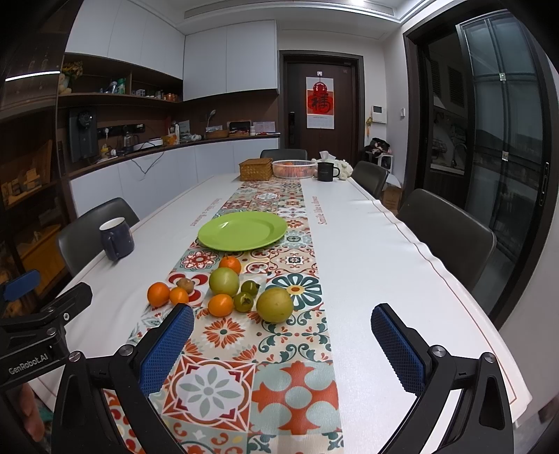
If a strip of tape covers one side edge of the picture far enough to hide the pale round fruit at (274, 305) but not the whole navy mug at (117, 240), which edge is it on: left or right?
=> right
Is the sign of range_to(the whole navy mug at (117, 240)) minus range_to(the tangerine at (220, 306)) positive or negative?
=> positive
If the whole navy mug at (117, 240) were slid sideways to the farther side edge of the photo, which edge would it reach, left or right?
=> right
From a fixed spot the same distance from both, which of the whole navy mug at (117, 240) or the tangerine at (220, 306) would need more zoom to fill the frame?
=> the tangerine
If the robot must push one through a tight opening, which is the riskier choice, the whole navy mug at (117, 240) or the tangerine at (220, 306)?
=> the whole navy mug
